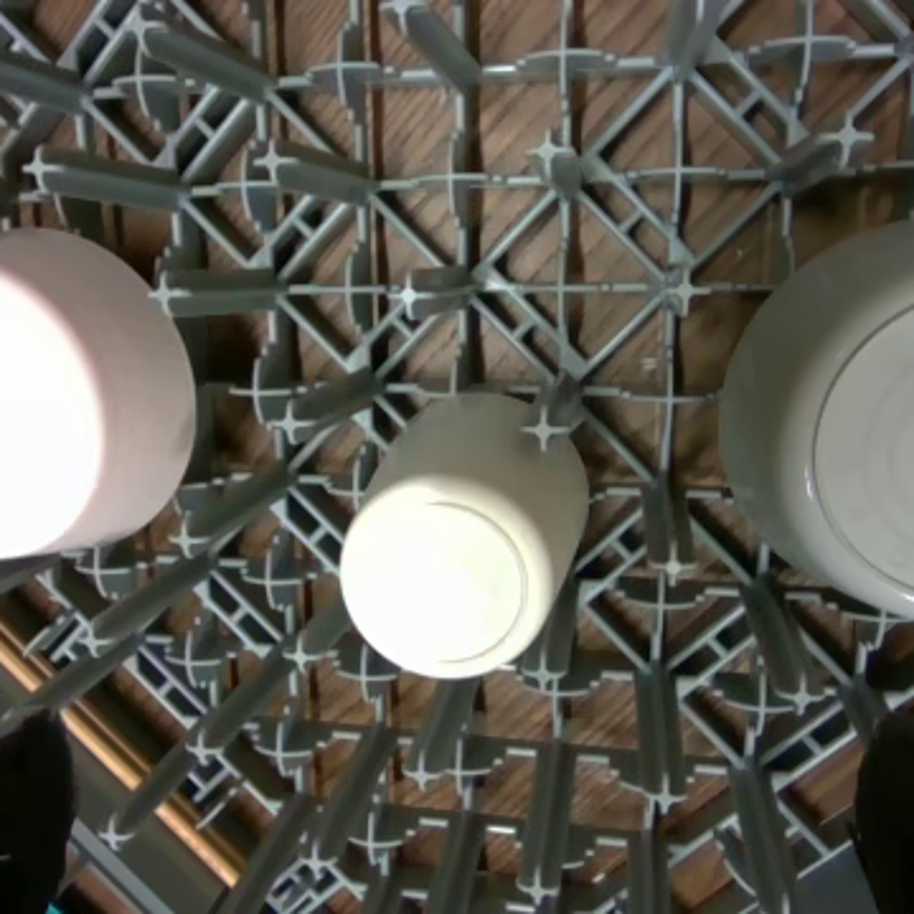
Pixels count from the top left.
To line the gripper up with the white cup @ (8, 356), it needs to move 14.1 cm left.
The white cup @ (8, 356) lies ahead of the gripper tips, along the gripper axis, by 16.9 cm.
